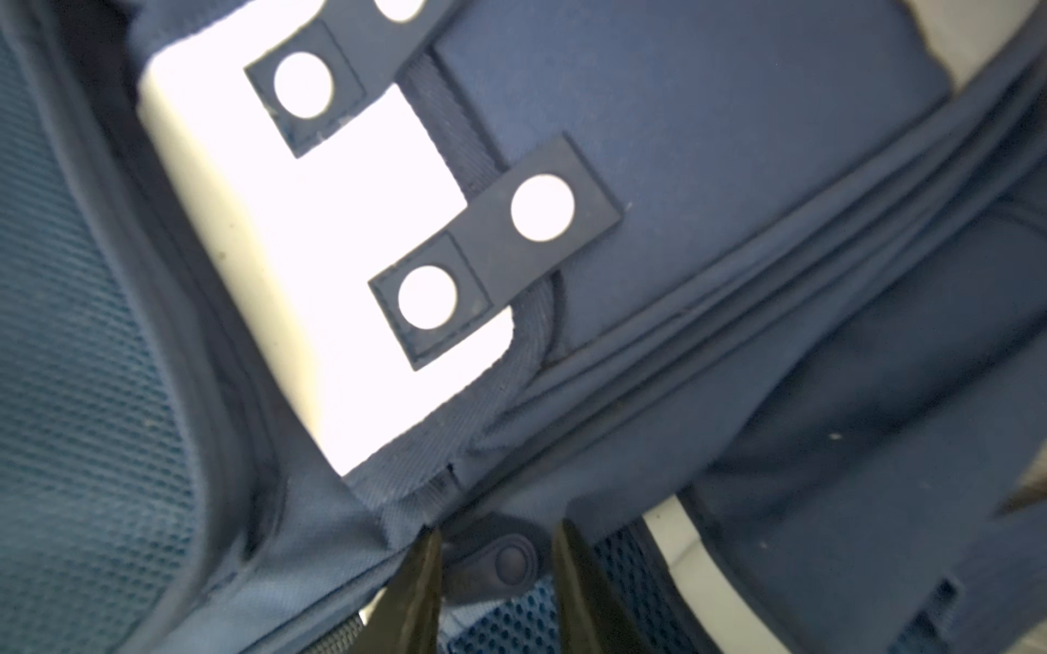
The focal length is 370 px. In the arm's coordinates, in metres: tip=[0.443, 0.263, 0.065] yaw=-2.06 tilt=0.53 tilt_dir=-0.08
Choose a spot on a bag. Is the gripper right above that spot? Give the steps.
Bag: at (710, 214)
Going straight down, the gripper lands at: (500, 538)
Gap right in the picture ≈ 0.048 m
Gap up in the picture ≈ 0.073 m
Picture right, in the arm's axes = (cos(yaw), sin(yaw)) = (cos(-2.06), sin(-2.06)) = (-0.470, -0.883)
Picture up, in the arm's axes = (-sin(yaw), cos(yaw)) = (0.883, -0.470)
Move = gap right × picture right + gap up × picture up = 0.048 × (-0.470, -0.883) + 0.073 × (0.883, -0.470) = (0.042, -0.077) m
New position = tip + move = (0.443, 0.263) + (0.042, -0.077) = (0.485, 0.186) m
Length of the move = √(0.042² + (-0.077)²) = 0.088 m
Lined up (within 0.02 m)? 0.088 ≥ 0.02, so no
